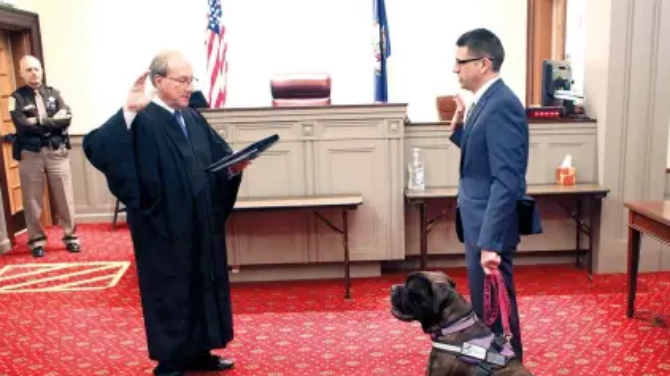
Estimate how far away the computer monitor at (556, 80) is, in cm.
535.5
